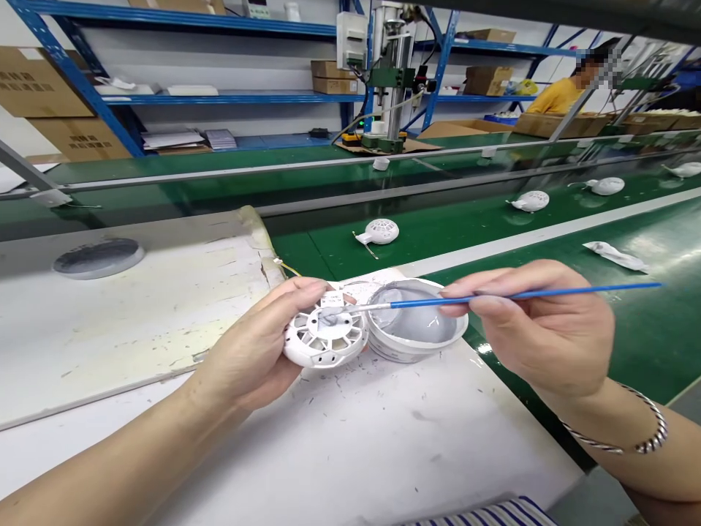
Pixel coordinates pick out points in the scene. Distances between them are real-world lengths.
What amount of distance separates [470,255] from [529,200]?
31.5 centimetres

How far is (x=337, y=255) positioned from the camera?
43.1cm

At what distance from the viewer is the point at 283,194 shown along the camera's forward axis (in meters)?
2.021

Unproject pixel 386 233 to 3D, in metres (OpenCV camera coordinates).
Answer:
(0.068, -0.073, 0.425)

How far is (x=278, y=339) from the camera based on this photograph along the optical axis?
5.58 inches

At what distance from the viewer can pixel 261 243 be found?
397 mm

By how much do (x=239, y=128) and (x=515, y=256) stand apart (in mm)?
2604

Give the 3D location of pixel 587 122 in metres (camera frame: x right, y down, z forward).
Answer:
(1.246, -0.977, 1.131)

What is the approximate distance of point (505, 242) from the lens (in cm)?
44.6

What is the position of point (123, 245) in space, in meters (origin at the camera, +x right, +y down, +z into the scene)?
(-0.364, -0.037, 0.390)

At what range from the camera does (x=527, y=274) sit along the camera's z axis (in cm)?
11.1

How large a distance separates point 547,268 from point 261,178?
7.112 ft

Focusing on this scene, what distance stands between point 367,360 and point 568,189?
937 millimetres

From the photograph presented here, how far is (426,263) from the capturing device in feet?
1.326

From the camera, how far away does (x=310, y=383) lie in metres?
0.250

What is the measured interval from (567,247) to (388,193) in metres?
0.448

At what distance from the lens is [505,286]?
10.9 cm
